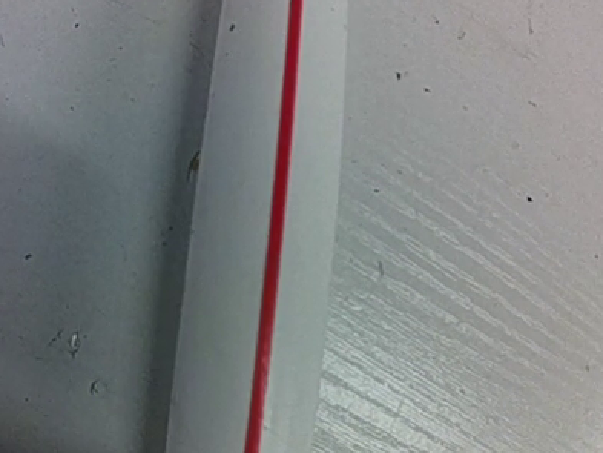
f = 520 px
Query: Determine the distance from the spot at (238, 16) to the spot at (63, 57).
A) 0.4 inches
B) 1.5 inches
C) 0.8 inches
Result: B
Query: How far from the camera would you say the spot at (556, 255) is?
A) 4.7 inches
B) 9.4 inches
Result: A
Query: How much is the distance from the spot at (556, 255) to the spot at (559, 353)?
A) 1.7 inches
B) 0.9 inches
Result: B
